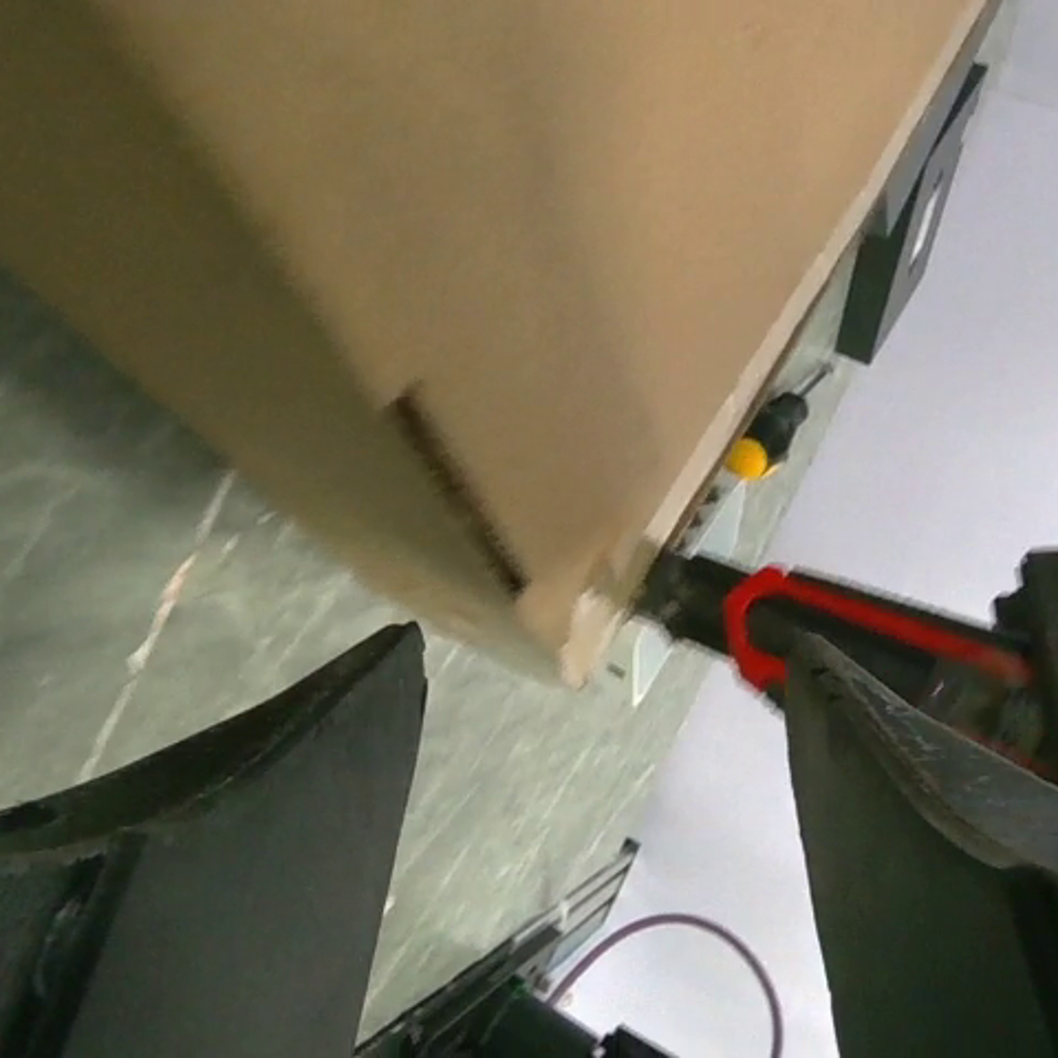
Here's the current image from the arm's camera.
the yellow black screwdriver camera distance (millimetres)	459
